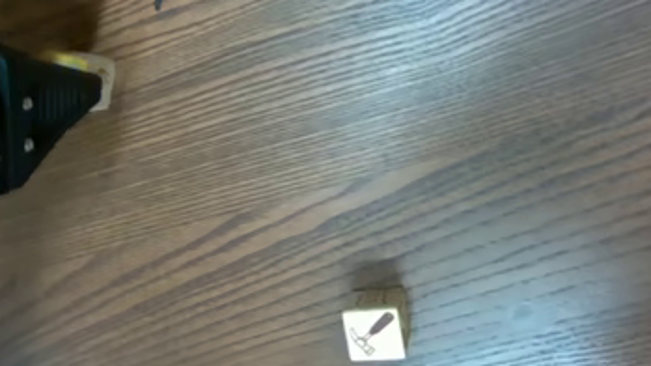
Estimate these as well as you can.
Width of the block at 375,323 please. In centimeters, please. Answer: 3.5 cm
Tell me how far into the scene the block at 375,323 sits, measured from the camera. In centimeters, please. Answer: 32.3 cm
